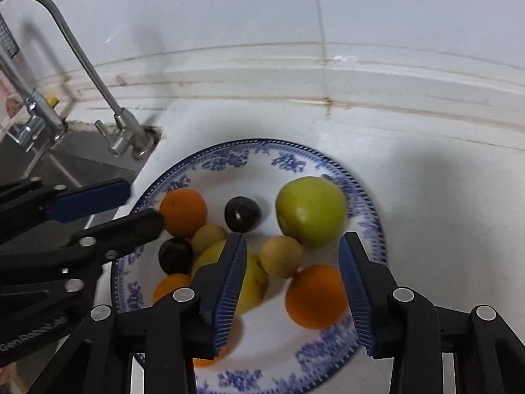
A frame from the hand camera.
To slide the tap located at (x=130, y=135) toward the yellow-green fruit located at (x=310, y=204), which way do I push it, right or left, from the camera's view? Right
Suppose a gust pushed the yellow-green fruit located at (x=310, y=204) leftward in the camera's view. Would that bring it nearer to the small orange located at (x=183, y=207) side to side? Yes
If the small orange located at (x=183, y=207) is ranked as more distant from the camera than the tap, is that ranking correct or wrong? Wrong
Rebuilding this photo as paper cutout layers, should the tap be placed behind the small orange located at (x=183, y=207)? Yes
With col = int(2 * x / width), which index would the small orange located at (x=183, y=207) get, column 1 or column 0? Column 0
